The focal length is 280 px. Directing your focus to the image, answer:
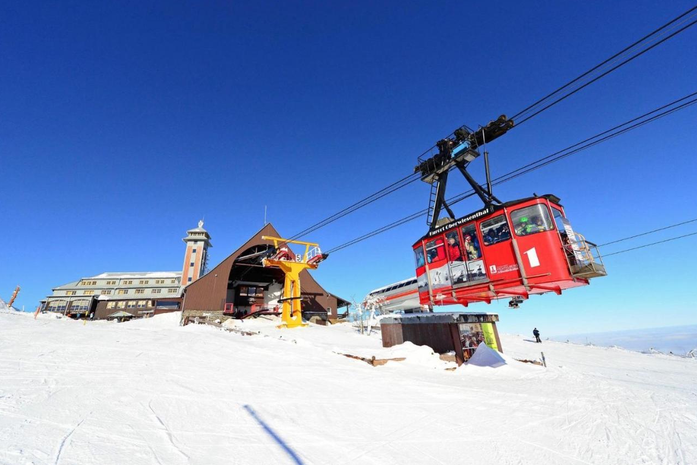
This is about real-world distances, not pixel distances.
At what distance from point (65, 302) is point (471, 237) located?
266 ft

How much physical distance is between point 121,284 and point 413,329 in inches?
2800

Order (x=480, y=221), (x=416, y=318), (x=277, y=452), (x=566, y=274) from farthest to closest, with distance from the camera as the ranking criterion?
(x=416, y=318)
(x=480, y=221)
(x=566, y=274)
(x=277, y=452)

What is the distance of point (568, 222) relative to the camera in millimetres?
9043

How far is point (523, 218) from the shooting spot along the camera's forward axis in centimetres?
889

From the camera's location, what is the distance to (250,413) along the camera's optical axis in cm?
537

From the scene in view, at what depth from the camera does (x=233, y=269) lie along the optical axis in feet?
124

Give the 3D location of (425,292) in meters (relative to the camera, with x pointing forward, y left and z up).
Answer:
(11.66, -3.20, -2.48)

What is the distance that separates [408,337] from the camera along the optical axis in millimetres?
16648

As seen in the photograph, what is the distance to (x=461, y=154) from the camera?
11324 millimetres

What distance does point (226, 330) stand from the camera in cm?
1924

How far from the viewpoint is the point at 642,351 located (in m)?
26.8

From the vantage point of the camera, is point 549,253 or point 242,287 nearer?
point 549,253

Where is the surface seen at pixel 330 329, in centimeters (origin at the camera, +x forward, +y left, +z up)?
(2744, 169, -947)

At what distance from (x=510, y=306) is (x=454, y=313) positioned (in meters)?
4.21

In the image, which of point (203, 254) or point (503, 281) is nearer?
point (503, 281)

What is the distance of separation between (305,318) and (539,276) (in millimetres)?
33204

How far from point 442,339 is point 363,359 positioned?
524cm

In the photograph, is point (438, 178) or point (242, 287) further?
point (242, 287)

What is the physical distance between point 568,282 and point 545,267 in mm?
936

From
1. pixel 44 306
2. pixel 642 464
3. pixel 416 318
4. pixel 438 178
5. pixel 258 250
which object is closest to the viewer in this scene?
pixel 642 464

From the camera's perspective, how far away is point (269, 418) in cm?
522

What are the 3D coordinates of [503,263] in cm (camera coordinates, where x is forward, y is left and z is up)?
(912, -505, -100)
